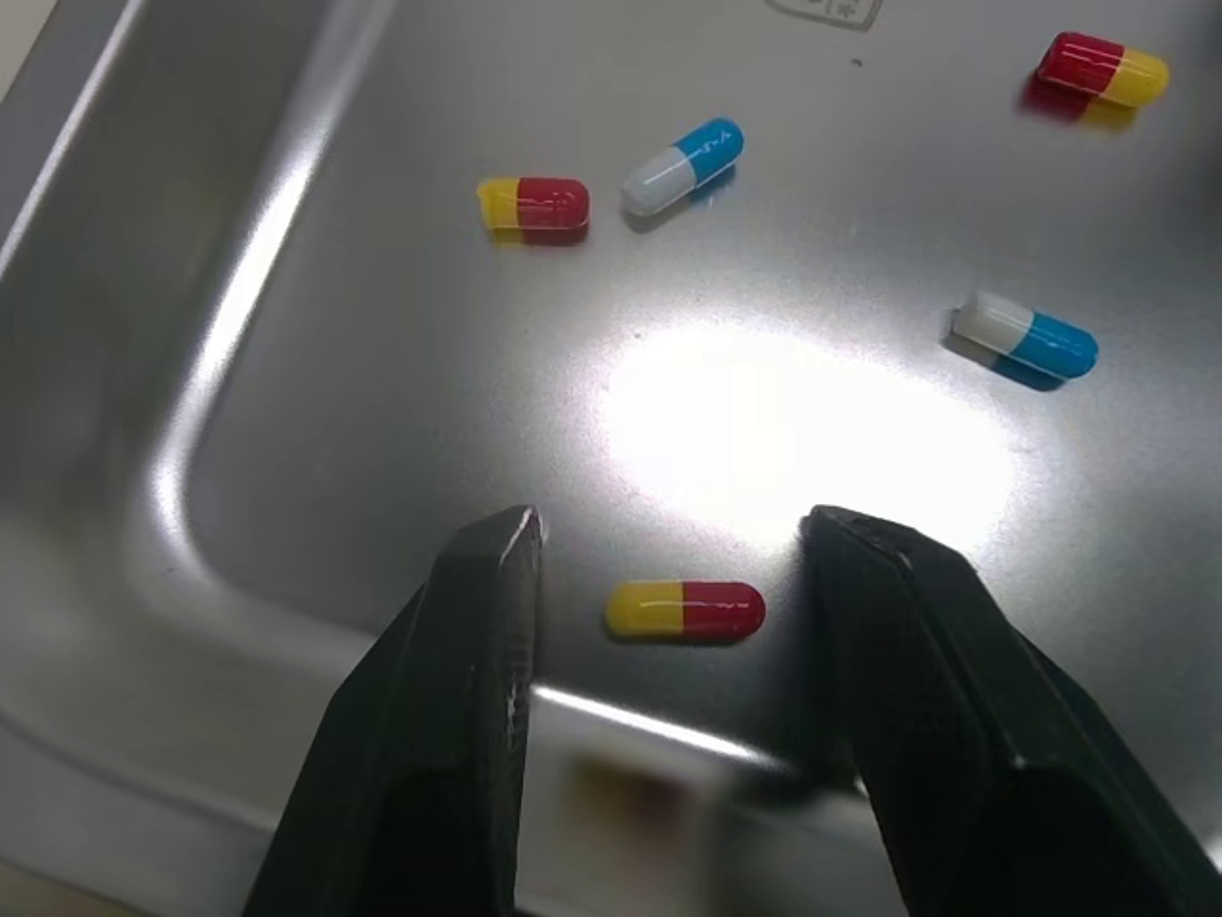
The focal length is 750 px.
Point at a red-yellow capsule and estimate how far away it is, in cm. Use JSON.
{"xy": [684, 610], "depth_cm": 9.8}
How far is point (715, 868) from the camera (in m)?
0.087
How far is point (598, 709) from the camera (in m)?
0.100
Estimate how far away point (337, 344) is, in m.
0.117
